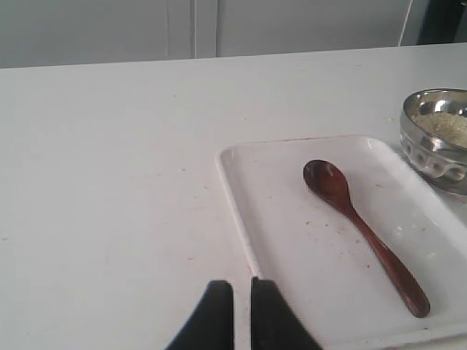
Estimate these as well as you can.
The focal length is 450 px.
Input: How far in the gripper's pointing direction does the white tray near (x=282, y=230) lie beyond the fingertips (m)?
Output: About 0.291m along the axis.
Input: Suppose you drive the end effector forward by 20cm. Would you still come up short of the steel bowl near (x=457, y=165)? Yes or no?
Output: yes
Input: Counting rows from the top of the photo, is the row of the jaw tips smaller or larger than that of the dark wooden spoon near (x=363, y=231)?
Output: The row number is larger for the jaw tips.
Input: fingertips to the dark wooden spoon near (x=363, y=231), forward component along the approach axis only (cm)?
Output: 28.9cm forward.
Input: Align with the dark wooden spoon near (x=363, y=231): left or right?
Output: Hmm, right.
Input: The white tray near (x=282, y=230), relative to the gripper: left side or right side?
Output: It's right for the white tray near (x=282, y=230).
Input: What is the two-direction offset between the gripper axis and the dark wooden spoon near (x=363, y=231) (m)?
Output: It's 0.121m right and 0.115m down in the gripper's frame.
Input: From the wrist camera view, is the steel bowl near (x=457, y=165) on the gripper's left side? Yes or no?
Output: no
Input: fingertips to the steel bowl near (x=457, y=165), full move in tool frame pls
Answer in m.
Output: Measured from the fingertips in the gripper's frame, the steel bowl near (x=457, y=165) lies 0.224m right, 0.065m down and 0.341m forward.
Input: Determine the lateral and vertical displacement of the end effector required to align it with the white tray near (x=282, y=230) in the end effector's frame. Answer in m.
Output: In the gripper frame, pointing the fingers straight at the white tray near (x=282, y=230) calls for a shift of 0.044m right and 0.114m down.
